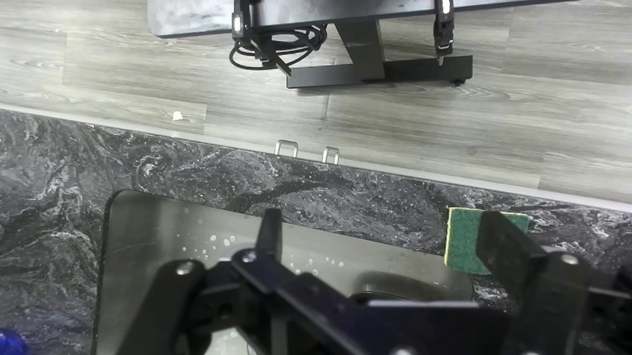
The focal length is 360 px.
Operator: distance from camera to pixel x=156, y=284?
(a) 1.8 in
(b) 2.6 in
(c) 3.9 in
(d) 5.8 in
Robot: (c) 3.9 in
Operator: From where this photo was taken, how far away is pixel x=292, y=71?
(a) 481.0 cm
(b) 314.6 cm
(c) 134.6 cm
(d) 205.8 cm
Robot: (c) 134.6 cm
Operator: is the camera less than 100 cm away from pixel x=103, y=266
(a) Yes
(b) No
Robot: (a) Yes
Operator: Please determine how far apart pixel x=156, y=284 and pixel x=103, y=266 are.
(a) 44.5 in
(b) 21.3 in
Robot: (b) 21.3 in
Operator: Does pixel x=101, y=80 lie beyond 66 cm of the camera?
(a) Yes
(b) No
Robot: (a) Yes
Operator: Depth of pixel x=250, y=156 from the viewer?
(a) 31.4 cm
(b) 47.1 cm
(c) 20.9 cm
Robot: (b) 47.1 cm
